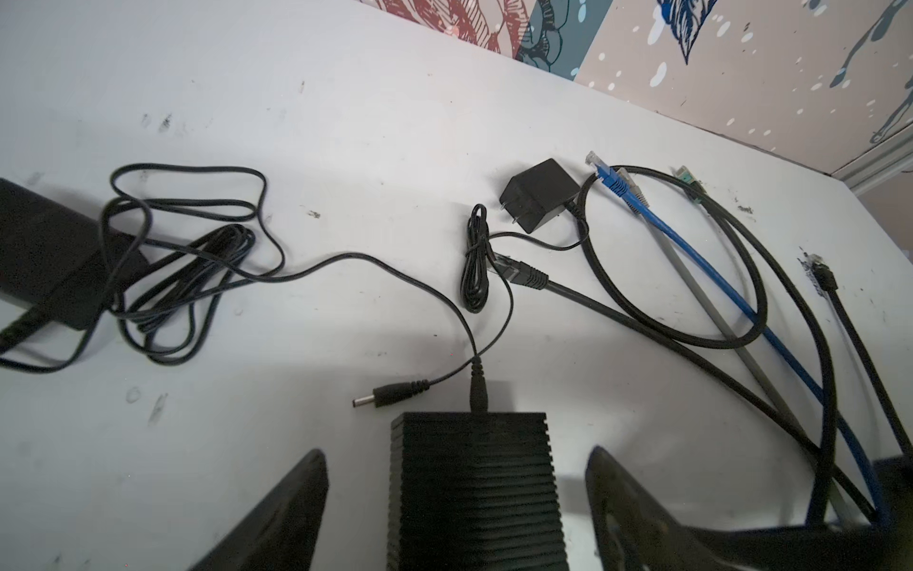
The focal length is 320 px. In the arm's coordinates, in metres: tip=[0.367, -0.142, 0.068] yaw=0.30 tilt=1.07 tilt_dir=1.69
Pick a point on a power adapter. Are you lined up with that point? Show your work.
Power adapter: pixel (537, 193)
Where the gripper would land if it went straight down: (424, 472)
Offset right in the picture ≈ 0.073 m
Offset up in the picture ≈ 0.158 m
Picture right, in the arm's axes = (cos(yaw), sin(yaw)) = (cos(0.30), sin(0.30)) = (0.955, 0.296)
Picture up, in the arm's axes = (-sin(yaw), cos(yaw)) = (-0.296, 0.955)
Move = offset right · picture right + offset up · picture up = 0.073 · (0.955, 0.296) + 0.158 · (-0.296, 0.955) = (0.023, 0.172) m
Target = tip + move = (0.367, -0.142) + (0.023, 0.172) = (0.390, 0.030) m
Length of the move = √(0.023² + 0.172²) = 0.174 m
Lined up (within 0.02 m)? 0.174 ≥ 0.02, so no
